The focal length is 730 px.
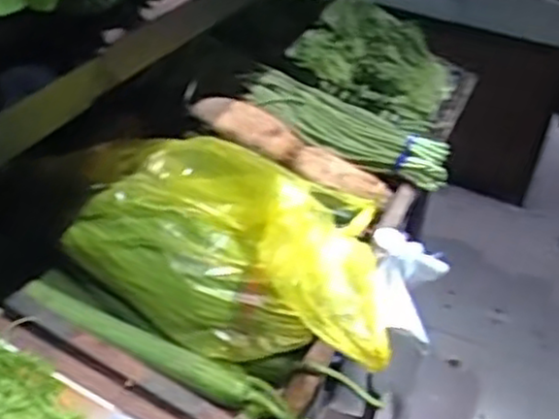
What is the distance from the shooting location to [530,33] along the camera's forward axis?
90.33 inches

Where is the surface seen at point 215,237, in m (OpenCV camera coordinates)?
(-0.075, 0.033, 0.861)

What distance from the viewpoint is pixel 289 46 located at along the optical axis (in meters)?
1.431

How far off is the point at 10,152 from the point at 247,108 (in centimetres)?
77.6

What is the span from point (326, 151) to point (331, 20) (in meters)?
0.347

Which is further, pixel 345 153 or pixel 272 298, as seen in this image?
pixel 345 153

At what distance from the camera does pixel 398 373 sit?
1095mm

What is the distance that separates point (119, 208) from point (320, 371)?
31.4cm

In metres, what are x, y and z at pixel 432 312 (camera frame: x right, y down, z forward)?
(0.447, 0.302, 2.130)

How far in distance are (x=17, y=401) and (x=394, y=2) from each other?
73.42 inches

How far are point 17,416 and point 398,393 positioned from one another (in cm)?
58.9

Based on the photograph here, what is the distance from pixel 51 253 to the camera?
0.923m

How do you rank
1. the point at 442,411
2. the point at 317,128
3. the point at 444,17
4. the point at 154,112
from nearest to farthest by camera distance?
the point at 154,112
the point at 317,128
the point at 442,411
the point at 444,17

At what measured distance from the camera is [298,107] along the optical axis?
1339 mm

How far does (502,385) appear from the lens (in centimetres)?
198.4

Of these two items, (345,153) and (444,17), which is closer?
(345,153)

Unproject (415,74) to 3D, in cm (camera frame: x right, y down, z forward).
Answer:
(27.7, -27.5, 148.1)

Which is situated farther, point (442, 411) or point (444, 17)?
point (444, 17)

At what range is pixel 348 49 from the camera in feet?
4.805

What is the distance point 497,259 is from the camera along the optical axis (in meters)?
2.330

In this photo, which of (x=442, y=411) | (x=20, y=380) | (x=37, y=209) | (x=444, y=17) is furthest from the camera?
(x=444, y=17)

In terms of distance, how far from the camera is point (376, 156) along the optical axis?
4.272ft

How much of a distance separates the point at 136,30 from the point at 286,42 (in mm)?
846
